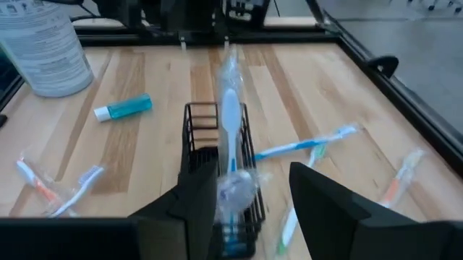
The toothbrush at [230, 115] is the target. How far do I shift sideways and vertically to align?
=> Left by 1.2 cm, up by 0.7 cm
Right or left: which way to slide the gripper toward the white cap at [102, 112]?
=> Left
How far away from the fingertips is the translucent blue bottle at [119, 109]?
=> 34.8 cm
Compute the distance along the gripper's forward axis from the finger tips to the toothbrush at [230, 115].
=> 6.5 cm
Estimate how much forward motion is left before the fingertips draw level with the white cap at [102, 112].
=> 27.3 cm
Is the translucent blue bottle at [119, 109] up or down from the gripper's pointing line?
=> Down
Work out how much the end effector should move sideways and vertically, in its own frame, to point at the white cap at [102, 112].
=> Left by 22.3 cm, down by 5.1 cm
